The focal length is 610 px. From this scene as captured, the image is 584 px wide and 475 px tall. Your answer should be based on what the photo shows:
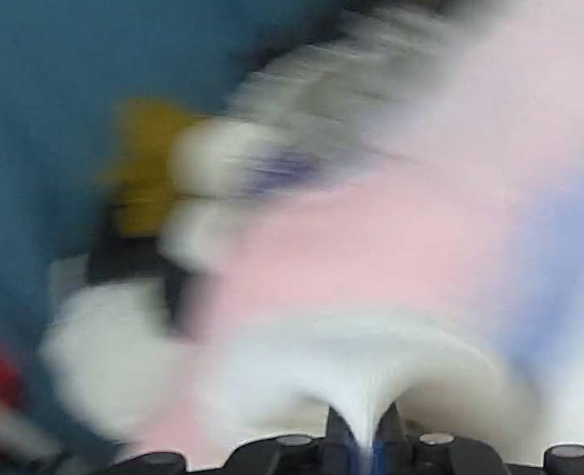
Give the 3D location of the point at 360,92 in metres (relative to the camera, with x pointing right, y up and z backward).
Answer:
(0.114, 0.247, -1.017)

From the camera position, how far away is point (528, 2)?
18.52 inches

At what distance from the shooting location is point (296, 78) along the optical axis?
105.6 centimetres

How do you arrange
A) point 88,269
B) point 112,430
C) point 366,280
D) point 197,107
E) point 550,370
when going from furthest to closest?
point 197,107 > point 88,269 > point 112,430 > point 366,280 > point 550,370

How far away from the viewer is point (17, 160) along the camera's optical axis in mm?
1369

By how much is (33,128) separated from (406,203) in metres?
1.222

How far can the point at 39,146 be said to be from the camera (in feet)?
4.539

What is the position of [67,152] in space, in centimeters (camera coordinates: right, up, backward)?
(-54.7, 20.8, -140.6)

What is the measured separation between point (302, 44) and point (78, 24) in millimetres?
579

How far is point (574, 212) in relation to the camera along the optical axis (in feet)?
0.973

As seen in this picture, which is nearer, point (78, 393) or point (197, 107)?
point (78, 393)

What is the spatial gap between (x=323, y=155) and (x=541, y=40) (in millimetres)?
604

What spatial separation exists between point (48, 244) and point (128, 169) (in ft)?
1.306

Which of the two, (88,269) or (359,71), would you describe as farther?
(88,269)

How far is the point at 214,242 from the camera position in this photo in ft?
3.324

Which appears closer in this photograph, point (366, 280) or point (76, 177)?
point (366, 280)

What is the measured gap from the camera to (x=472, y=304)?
31.3 centimetres

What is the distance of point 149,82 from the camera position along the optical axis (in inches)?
56.96

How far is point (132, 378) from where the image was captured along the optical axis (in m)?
0.978

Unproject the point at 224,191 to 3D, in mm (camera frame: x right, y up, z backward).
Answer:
(-114, 77, -1017)

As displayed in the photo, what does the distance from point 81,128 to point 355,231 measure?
3.815 ft

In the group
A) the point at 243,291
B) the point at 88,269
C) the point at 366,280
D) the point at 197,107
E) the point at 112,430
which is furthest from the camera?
the point at 197,107

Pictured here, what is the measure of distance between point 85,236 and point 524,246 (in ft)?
4.230
